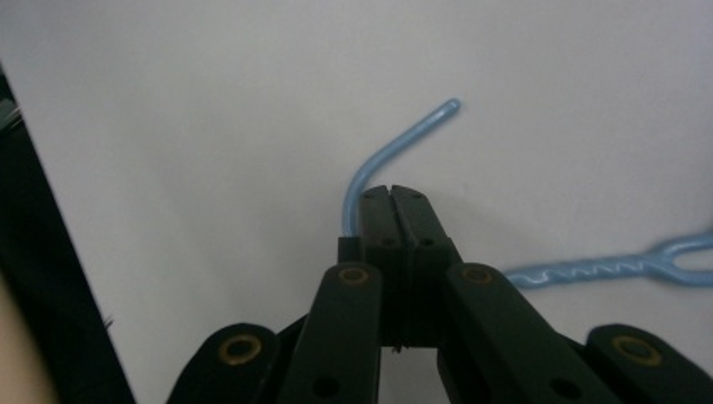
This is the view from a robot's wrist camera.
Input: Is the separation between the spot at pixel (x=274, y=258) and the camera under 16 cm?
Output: Yep
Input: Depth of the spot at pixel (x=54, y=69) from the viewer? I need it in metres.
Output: 0.156 m
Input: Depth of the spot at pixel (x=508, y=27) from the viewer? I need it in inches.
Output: 4.5 in
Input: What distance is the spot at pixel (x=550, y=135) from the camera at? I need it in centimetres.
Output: 10.7 cm
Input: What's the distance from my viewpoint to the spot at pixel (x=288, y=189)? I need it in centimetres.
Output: 12.3 cm
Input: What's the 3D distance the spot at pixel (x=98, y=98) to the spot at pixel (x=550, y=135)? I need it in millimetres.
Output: 169 mm
